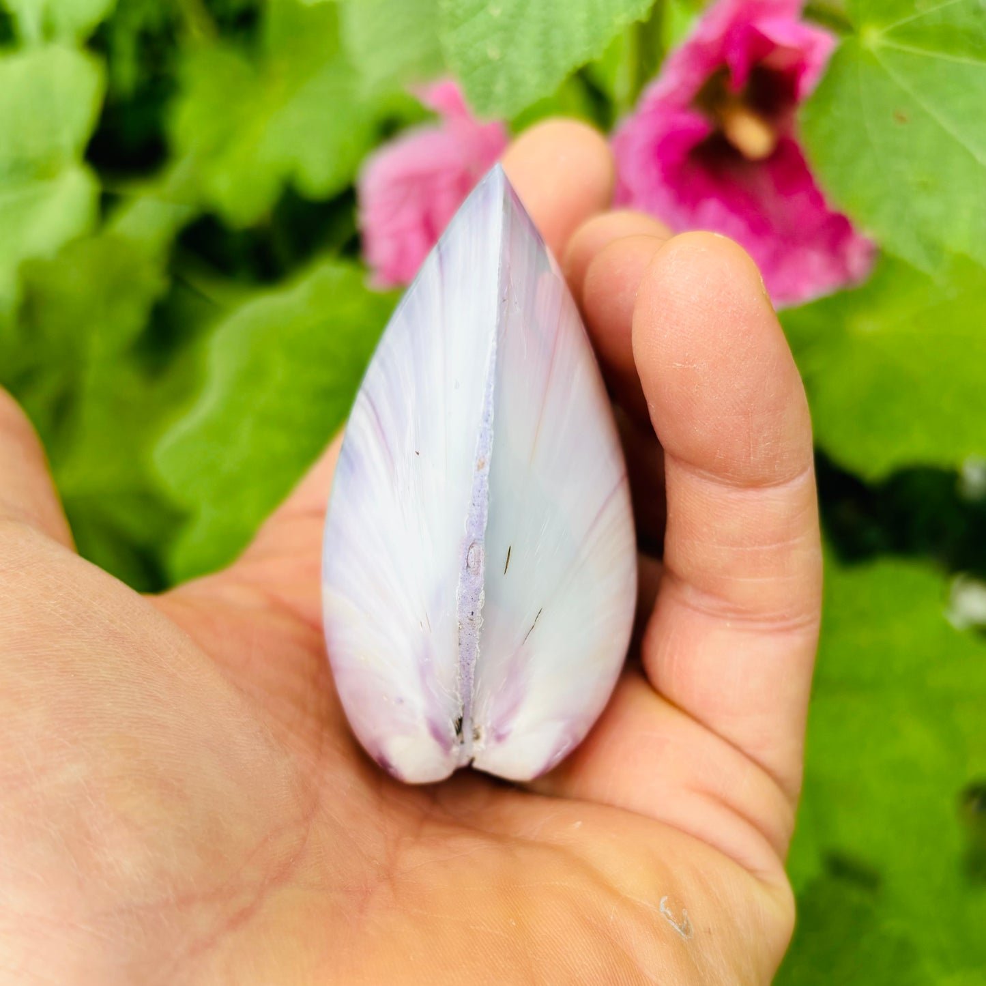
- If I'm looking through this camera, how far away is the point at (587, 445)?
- 8.9 in
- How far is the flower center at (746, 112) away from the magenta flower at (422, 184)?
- 2.6 in
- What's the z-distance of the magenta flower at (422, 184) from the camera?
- 11.2 in
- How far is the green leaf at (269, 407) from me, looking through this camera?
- 12.1 in
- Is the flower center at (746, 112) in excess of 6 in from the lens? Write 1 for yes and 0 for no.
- 1
